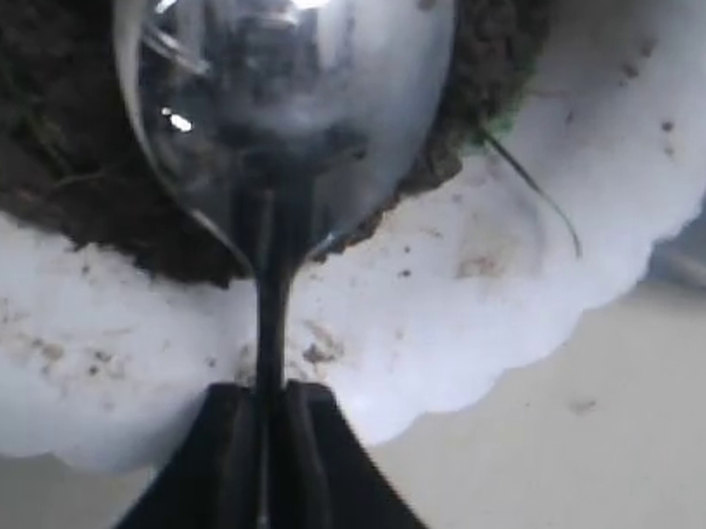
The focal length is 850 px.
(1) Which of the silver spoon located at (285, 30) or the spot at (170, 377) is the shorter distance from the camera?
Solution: The silver spoon located at (285, 30)
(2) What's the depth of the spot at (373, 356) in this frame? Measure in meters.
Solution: 0.130 meters
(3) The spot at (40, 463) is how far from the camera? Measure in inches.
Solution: 9.2 inches
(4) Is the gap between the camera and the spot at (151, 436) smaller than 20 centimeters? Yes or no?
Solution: Yes
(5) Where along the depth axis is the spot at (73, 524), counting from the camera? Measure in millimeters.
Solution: 251 millimeters
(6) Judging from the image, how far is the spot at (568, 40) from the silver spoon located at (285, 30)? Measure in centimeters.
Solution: 4.8 centimeters
